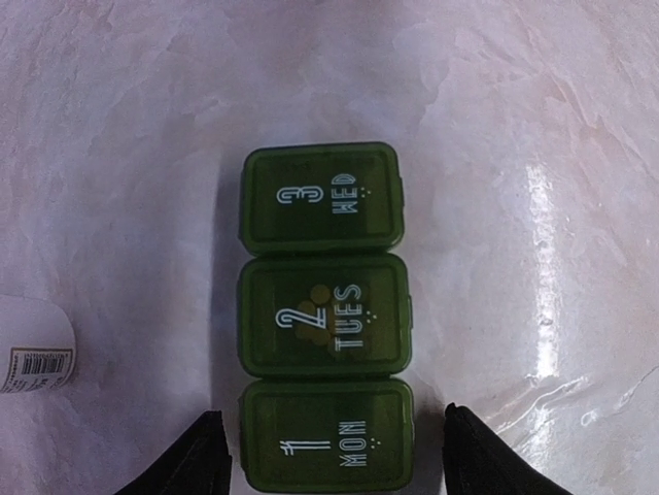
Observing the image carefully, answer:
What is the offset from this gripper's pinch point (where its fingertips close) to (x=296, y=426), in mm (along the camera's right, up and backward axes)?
(-9, 10, 18)

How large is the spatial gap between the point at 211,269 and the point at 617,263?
0.142 meters

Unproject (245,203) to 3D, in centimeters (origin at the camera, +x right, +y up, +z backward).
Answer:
(-2.1, 1.1, -8.9)

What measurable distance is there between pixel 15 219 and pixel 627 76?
294mm

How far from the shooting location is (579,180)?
11.0 cm

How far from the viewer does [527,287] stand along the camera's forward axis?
0.342 feet

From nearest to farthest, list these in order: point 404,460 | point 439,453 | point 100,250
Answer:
point 404,460 < point 439,453 < point 100,250

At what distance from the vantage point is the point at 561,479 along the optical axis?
0.089 metres

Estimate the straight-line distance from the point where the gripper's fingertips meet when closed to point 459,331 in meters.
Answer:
0.046

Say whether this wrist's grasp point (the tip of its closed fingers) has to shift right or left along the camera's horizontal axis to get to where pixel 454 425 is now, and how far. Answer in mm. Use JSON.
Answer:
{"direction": "right", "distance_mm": 32}

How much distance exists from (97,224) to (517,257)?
14.9 centimetres

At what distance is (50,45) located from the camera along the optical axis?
147mm

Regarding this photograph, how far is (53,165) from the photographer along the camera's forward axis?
0.416ft

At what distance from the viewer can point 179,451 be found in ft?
0.229

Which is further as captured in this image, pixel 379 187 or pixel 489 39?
pixel 489 39

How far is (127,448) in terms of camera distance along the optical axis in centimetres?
10.1

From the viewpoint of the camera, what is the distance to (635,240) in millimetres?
104

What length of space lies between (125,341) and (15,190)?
10.1 cm

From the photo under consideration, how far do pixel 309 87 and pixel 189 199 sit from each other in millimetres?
58

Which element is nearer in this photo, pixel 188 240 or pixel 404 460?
pixel 404 460

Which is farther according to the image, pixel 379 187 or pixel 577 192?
pixel 577 192

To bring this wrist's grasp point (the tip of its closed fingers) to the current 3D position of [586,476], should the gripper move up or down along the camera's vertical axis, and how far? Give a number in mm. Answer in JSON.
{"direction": "down", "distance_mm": 30}

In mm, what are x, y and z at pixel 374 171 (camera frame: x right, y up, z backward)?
(11, 19, -89)

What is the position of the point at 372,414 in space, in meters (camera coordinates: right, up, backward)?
(0.009, -0.037, -0.076)

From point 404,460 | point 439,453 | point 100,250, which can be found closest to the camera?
point 404,460

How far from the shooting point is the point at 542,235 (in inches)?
4.22

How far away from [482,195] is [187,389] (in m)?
0.114
